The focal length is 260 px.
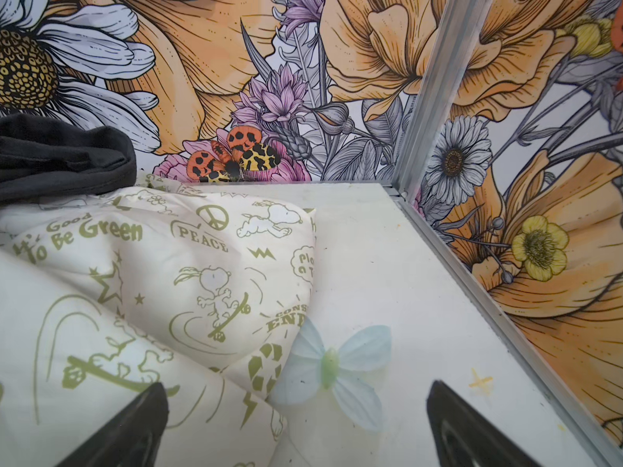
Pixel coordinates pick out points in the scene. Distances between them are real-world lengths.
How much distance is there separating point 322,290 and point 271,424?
13.5 cm

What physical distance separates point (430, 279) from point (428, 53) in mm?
319

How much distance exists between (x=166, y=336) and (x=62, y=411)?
7.4 centimetres

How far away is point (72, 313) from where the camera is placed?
11.4cm

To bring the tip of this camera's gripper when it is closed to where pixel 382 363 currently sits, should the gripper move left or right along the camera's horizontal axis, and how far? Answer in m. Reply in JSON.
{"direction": "right", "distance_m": 0.065}

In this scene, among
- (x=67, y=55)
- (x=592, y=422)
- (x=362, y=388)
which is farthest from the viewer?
(x=67, y=55)

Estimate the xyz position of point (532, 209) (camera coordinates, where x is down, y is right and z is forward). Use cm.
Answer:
(-2.4, 24.4, 30.6)

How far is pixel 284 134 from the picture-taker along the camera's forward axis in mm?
428

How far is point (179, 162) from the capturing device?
0.414 m

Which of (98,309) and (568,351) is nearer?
(98,309)

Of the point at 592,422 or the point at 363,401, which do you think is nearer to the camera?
the point at 363,401

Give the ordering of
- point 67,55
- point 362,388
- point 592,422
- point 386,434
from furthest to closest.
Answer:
point 67,55, point 592,422, point 362,388, point 386,434

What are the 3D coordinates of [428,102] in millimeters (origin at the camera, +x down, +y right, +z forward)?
(-189, 182, 429)

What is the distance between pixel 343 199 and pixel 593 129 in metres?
0.259

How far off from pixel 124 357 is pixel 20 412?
0.035 m

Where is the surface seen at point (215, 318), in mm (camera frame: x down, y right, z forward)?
(62, -74, 194)

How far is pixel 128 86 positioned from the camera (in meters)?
0.345

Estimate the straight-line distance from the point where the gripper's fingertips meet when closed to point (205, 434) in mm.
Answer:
60

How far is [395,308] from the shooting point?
0.261 meters

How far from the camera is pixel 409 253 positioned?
328 mm

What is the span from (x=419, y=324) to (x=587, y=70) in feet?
0.869

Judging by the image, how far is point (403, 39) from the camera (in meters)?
0.391

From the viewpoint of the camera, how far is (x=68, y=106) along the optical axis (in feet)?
1.117

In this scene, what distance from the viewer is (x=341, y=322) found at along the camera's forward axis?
0.241 m

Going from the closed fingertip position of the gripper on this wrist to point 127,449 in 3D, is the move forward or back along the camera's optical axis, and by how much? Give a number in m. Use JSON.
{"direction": "back", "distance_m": 0.026}

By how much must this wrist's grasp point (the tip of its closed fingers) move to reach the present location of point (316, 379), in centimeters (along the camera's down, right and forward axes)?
(5.1, 1.0, 10.8)

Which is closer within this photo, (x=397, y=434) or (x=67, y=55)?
(x=397, y=434)
